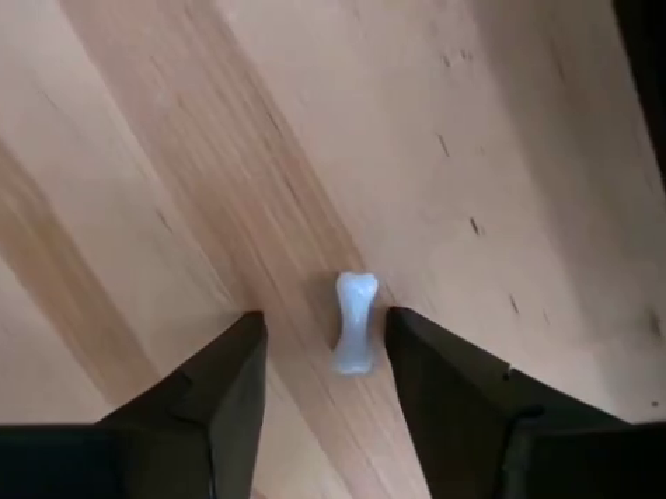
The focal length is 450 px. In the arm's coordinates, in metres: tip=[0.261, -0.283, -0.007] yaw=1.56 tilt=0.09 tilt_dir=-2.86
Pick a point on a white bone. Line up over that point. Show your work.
White bone: at (358, 285)
Spot straight below the gripper: (336, 324)
Error right in the image ~ 0.004 m
Error up in the image ~ 0.011 m
Image right, in the arm's axes = (cos(yaw), sin(yaw)) = (cos(1.56), sin(1.56)) = (0.011, 1.000)
Image up, in the arm's axes = (-sin(yaw), cos(yaw)) = (-1.000, 0.011)
Move = error right * image right + error up * image up = 0.004 * (0.011, 1.000) + 0.011 * (-1.000, 0.011) = (-0.011, 0.004) m
New position = tip + move = (0.261, -0.283) + (-0.011, 0.004) = (0.250, -0.279) m
Length of the move = sqrt((-0.011)**2 + 0.004**2) = 0.012 m
Already lined up (within 0.02 m)? 0.012 < 0.02, so yes
